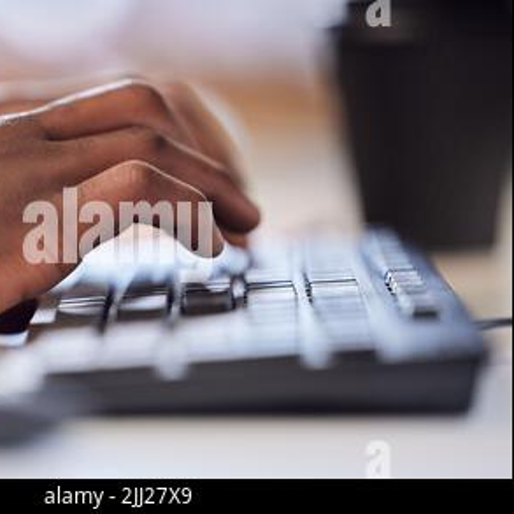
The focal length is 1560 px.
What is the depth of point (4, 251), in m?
0.542
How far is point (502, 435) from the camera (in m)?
0.485
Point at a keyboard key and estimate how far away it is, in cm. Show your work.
Location: (207, 299)
Edges: (181, 302), (232, 295)
Size in pixels = sqrt((232 - 181)^2 + (302 - 295)^2) = 51 px
True size: about 1.8 cm
Depth = focal length * true size / size in pixels = 1560 * 1.8 / 51 = 55.1 cm
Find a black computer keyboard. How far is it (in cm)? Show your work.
Location: (265, 332)
Edges: (30, 339), (472, 328)
Size in pixels = sqrt((472 - 30)^2 + (339 - 328)^2) = 442 px
True size: about 14.3 cm
Depth = focal length * true size / size in pixels = 1560 * 14.3 / 442 = 50.5 cm
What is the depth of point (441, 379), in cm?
47.6
